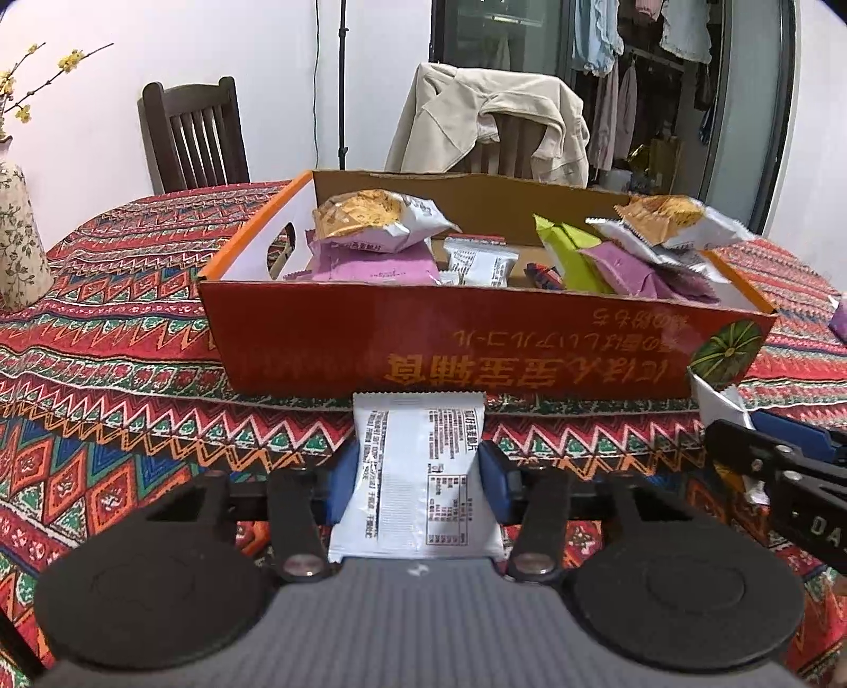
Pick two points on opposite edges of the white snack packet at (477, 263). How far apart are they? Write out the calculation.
Real span ≈ 5.0 cm
Opposite edges: (449, 258), (511, 269)
Span in the image = √((511 - 449)² + (269 - 258)²) = 63 px
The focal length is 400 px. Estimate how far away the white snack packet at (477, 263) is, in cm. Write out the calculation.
Distance from the camera = focal length · real span / span in the image = 400 · 5.0 / 63 = 31.7 cm
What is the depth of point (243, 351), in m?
0.180
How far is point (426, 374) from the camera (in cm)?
18.9
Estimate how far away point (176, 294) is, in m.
0.286
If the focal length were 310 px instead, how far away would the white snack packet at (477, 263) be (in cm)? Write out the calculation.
Distance from the camera = focal length · real span / span in the image = 310 · 5.0 / 63 = 24.6 cm
